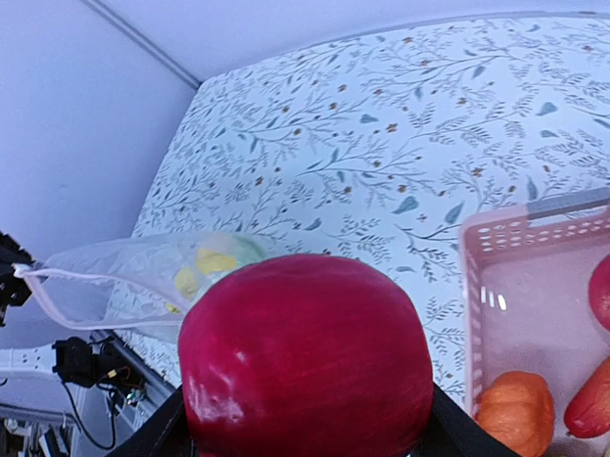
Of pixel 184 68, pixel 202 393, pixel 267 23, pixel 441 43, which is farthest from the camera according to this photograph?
pixel 184 68

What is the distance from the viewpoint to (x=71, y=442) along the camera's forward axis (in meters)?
0.62

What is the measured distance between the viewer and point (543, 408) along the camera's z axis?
0.19 metres

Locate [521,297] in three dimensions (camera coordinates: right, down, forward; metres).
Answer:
(0.214, 0.068, 0.279)

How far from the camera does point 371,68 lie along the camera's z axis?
51.0 centimetres

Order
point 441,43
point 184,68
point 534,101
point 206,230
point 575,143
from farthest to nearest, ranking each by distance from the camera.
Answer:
point 184,68
point 206,230
point 441,43
point 534,101
point 575,143

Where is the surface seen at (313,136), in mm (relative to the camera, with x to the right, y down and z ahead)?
(14, -147, 523)

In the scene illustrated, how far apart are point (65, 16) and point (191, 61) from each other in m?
0.38

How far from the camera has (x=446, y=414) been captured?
0.224 ft

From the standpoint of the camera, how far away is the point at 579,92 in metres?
0.30

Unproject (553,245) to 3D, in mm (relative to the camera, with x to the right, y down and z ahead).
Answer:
(251, 18, 273)

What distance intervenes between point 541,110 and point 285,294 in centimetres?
42.4

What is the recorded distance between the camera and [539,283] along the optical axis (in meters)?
0.27

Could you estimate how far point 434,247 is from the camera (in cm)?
35.3

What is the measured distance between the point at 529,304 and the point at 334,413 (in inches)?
11.84

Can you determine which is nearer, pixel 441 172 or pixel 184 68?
pixel 441 172

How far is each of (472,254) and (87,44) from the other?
92.3cm

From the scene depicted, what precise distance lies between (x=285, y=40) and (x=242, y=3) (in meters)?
0.13

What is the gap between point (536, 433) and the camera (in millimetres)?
177

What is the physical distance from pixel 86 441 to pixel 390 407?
91.1cm

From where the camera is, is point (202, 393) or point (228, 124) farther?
point (228, 124)

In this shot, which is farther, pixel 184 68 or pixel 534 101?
pixel 184 68

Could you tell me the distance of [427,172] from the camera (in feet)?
1.28
